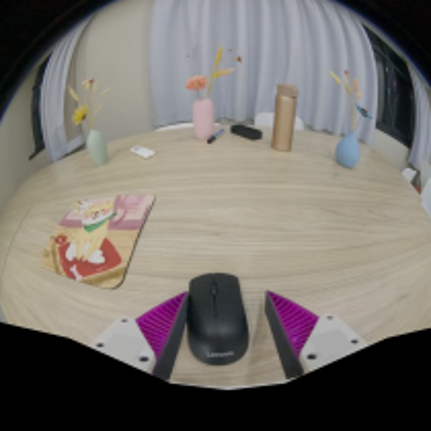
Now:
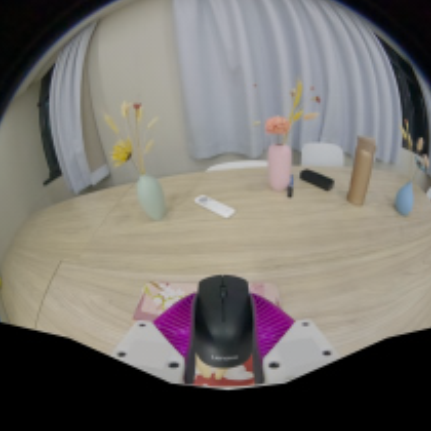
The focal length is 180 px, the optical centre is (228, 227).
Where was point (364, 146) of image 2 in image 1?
[282, 91]
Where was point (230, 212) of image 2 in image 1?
[150, 154]
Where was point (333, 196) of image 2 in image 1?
[258, 144]
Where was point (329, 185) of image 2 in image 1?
[257, 136]
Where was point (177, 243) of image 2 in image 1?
[104, 176]
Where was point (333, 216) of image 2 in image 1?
[244, 155]
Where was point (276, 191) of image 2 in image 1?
[199, 140]
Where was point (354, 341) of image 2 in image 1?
[213, 255]
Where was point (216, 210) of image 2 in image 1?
[141, 153]
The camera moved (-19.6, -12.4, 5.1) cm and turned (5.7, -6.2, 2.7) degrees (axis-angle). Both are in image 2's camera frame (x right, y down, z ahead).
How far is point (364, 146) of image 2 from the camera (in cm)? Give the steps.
Same point in image 1: (282, 91)
Lens distortion: too large to triangulate
Estimated depth ≈ 34.3 cm
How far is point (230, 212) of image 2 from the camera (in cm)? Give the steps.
Same point in image 1: (150, 154)
Lens distortion: too large to triangulate
Estimated depth ≈ 47.0 cm
